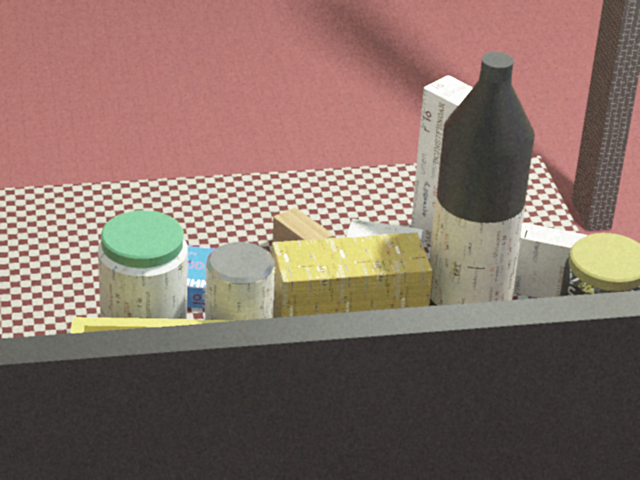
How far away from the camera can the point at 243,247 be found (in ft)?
5.43

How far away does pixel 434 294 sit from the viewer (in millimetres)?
1733

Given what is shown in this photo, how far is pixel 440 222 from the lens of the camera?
5.525ft

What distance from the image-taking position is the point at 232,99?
10.951ft

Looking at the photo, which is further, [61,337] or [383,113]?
[383,113]

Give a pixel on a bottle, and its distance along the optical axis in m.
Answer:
(481, 191), 1.633 m

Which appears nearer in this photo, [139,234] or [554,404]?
[554,404]

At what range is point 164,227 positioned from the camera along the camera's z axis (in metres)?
1.65

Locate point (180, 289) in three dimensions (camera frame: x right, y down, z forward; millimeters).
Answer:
(-135, 48, 1658)

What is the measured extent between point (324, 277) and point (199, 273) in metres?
0.17

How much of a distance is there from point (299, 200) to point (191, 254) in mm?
190

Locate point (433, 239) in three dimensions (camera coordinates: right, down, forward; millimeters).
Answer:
(113, -1, 1711)

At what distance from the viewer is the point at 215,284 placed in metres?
1.63

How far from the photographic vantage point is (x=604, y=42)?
2871 mm

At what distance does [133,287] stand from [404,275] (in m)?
0.27

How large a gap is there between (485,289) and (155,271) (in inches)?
13.01

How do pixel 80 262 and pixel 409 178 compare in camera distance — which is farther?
pixel 409 178

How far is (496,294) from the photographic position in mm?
1712
